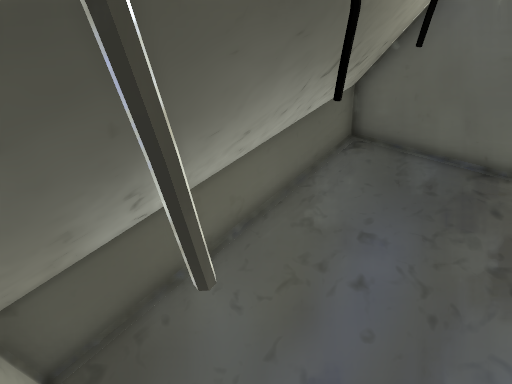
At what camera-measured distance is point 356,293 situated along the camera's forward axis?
0.301 metres

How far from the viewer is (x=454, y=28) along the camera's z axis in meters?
0.368

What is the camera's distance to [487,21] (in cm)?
34.3

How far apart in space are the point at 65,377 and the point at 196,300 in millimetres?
132

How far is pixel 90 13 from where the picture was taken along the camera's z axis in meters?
0.037

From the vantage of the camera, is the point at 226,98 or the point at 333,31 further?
the point at 333,31

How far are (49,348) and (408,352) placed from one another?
1.026 feet

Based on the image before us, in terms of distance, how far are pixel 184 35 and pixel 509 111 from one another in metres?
0.432

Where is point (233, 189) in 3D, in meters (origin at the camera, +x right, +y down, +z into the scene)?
(-0.028, -0.003, 0.367)

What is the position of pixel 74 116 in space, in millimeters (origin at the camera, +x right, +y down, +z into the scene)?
(-67, -28, 110)

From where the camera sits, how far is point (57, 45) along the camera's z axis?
8.3 cm

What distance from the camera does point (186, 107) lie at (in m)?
0.163

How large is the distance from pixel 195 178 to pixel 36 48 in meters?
0.218

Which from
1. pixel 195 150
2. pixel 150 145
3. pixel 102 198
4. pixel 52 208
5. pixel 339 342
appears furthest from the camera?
pixel 339 342

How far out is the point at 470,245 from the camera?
12.91 inches

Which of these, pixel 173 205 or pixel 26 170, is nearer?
pixel 173 205

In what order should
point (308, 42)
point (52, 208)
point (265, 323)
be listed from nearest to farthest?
point (52, 208) < point (308, 42) < point (265, 323)

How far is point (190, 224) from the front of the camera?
0.061 metres

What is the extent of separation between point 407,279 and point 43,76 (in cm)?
33.2

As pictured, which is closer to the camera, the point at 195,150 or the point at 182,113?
the point at 182,113

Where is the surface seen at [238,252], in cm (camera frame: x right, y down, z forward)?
(-2.1, 7.4, 36.3)

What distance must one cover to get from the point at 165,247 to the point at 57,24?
268 millimetres

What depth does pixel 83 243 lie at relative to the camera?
9.00 inches
